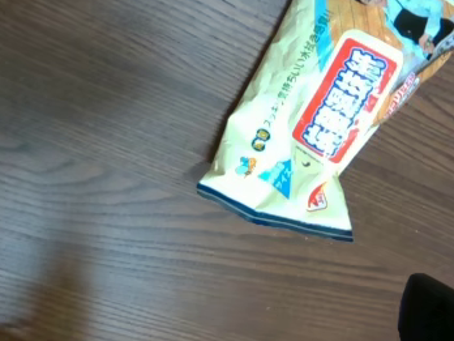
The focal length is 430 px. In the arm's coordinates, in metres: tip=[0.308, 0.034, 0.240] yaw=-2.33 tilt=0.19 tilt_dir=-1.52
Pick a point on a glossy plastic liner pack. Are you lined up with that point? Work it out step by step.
Glossy plastic liner pack: at (373, 28)
Where the gripper would land: (131, 89)
Error right in the image ≈ 0.172 m
Error up in the image ≈ 0.049 m
Image right, in the arm's axes = (cos(yaw), sin(yaw)) = (cos(-2.33), sin(-2.33)) = (-0.688, -0.725)
Image up, in the arm's axes = (-sin(yaw), cos(yaw)) = (0.725, -0.688)
Move = error right × image right + error up × image up = 0.172 × (-0.688, -0.725) + 0.049 × (0.725, -0.688) = (-0.083, -0.158) m
Target = tip + move = (0.308, 0.034) + (-0.083, -0.158) = (0.225, -0.124) m
Length of the move = √((-0.083)² + (-0.158)²) = 0.178 m
Lined up (within 0.02 m)? 0.178 ≥ 0.02, so no
